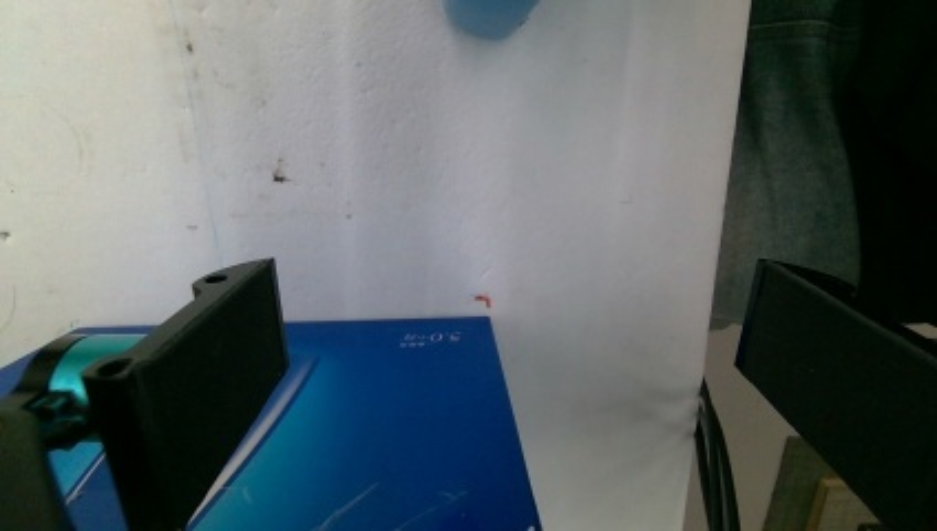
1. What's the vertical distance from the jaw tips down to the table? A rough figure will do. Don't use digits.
sixteen centimetres
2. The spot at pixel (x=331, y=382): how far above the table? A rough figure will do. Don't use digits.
seven centimetres
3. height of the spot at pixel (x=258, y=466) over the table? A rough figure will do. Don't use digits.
twelve centimetres
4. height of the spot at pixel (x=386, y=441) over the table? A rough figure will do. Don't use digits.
eleven centimetres
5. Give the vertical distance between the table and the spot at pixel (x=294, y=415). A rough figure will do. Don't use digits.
nine centimetres
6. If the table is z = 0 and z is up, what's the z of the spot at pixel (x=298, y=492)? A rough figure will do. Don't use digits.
thirteen centimetres
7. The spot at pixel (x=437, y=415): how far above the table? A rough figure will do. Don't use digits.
ten centimetres
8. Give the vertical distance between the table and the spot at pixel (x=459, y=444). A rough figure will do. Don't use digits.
eleven centimetres
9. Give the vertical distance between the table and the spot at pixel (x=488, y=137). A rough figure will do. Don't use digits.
zero centimetres
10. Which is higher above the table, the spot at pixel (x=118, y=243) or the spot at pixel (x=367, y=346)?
the spot at pixel (x=367, y=346)
